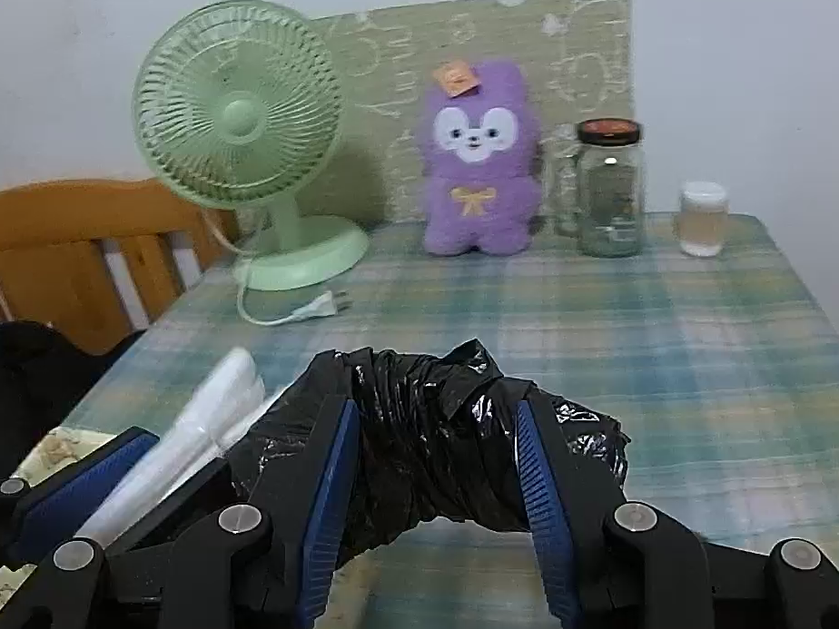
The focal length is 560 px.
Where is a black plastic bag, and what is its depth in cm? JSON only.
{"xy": [437, 422], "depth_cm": 12.7}
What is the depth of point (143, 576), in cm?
6.7
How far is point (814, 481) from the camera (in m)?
0.289
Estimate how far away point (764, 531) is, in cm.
26.8
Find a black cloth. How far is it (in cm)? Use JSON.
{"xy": [33, 377], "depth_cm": 73.5}
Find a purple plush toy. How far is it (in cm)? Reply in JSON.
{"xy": [482, 197], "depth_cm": 60.4}
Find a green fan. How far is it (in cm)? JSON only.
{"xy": [240, 94], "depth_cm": 48.6}
